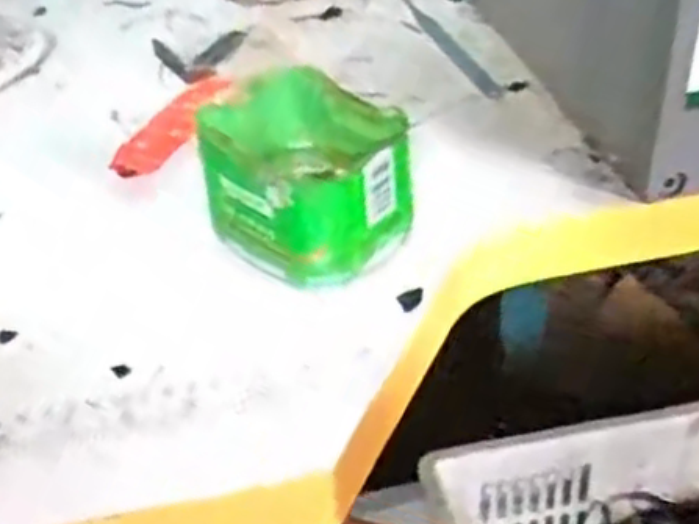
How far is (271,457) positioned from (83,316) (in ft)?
0.409

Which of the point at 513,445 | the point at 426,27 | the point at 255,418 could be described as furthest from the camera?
the point at 513,445

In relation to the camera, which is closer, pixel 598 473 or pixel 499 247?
pixel 499 247

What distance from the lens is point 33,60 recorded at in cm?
64.1

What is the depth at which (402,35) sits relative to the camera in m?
0.659

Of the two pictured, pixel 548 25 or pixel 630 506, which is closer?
pixel 548 25

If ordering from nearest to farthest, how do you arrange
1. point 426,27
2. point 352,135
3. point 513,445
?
point 352,135, point 426,27, point 513,445

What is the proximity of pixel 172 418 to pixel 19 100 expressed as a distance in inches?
11.70

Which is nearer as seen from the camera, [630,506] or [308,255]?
[308,255]

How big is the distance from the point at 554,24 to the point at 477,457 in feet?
1.403

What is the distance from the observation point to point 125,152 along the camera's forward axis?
0.538 metres

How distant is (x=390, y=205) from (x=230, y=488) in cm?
14.3

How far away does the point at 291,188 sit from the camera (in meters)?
0.413

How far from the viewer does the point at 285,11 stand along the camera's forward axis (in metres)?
0.698

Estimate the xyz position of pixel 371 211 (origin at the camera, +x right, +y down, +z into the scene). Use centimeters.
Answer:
(0.9, -2.1, 43.2)

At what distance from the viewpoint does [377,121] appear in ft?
1.536

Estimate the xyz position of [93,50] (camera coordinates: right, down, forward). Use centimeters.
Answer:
(-16.8, -13.7, 66.2)

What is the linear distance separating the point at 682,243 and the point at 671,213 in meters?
0.020

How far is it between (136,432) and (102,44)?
1.152 ft

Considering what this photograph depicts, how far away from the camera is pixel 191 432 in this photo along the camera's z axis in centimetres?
39.7

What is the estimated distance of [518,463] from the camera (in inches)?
38.25

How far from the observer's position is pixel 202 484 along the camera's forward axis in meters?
0.374

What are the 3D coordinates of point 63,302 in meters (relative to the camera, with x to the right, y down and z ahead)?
(-0.132, 0.019, 0.460)
